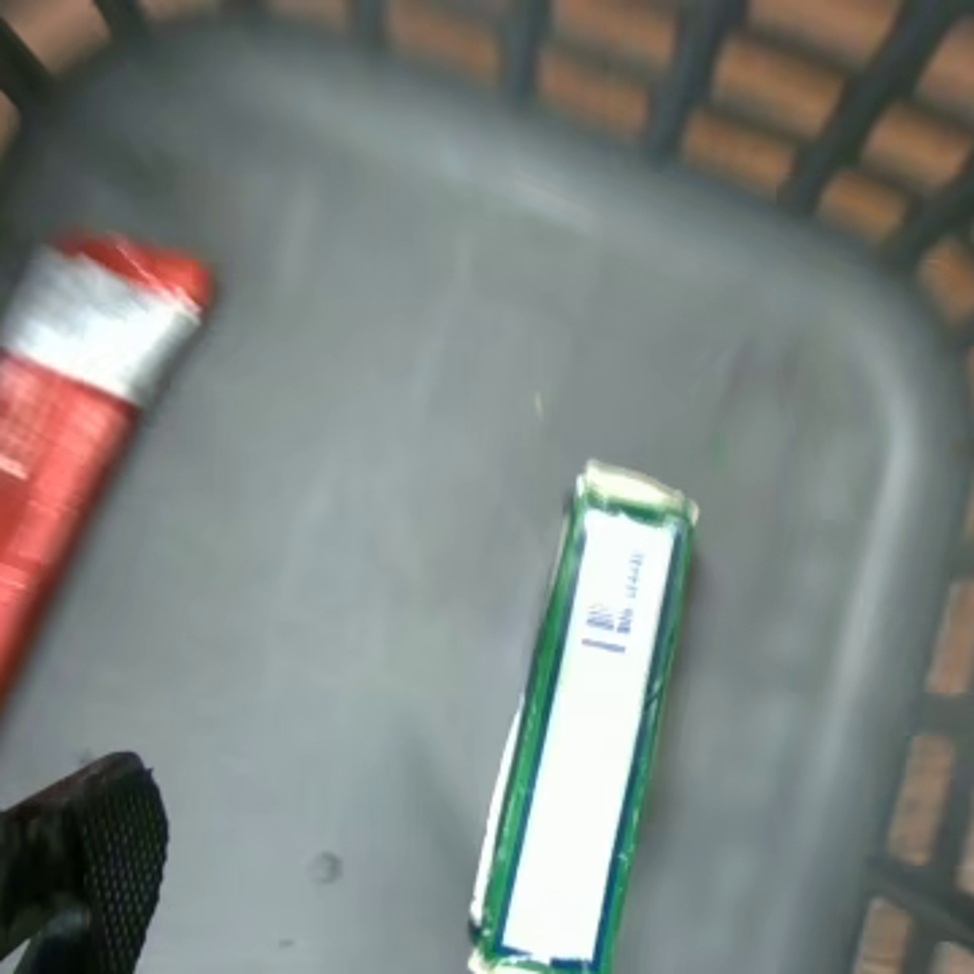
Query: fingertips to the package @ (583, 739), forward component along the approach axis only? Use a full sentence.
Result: The package @ (583, 739) lies ahead of the gripper tips, along the gripper axis, by 76 millimeters.
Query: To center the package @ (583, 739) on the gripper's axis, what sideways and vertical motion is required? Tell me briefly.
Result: You'd move 4 millimeters left and 60 millimeters down.
